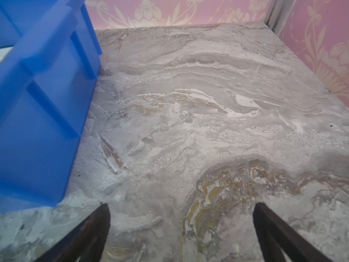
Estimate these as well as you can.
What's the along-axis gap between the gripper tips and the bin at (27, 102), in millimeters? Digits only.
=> 39
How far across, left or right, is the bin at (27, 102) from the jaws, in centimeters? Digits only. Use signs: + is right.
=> -10.7
